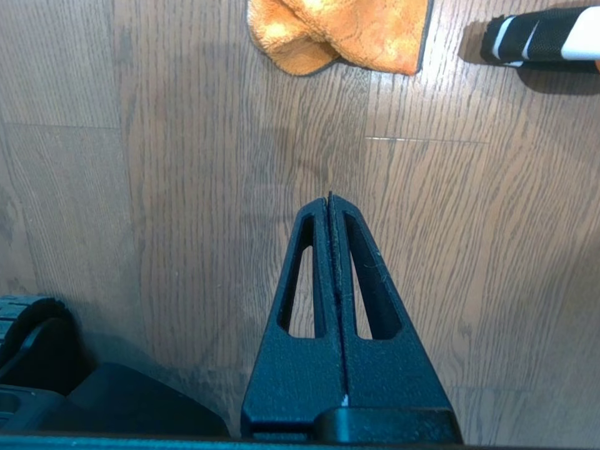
**Measure the cloth seen at (340, 30) to the point at (12, 399), straight line. Answer in millimeters.**
425 millimetres

**Which is at less depth: the cloth seen at (340, 30) or the point at (494, 367)?**
the cloth seen at (340, 30)

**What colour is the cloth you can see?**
The cloth is orange.

**Which is nearer in depth, the point at (273, 44) or the point at (520, 411)?**
the point at (273, 44)

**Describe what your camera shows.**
My closed black gripper is above a wood-grain floor, with a fluffy orange cloth at the top, a black and white object in the top right corner, and part of a black wheel-like object at the lower left.

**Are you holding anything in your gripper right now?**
No, my gripper is closed and there is nothing in it.

**Looking at this photo, what's the depth of the point at (454, 107)? Answer in millimeters.**
403 millimetres

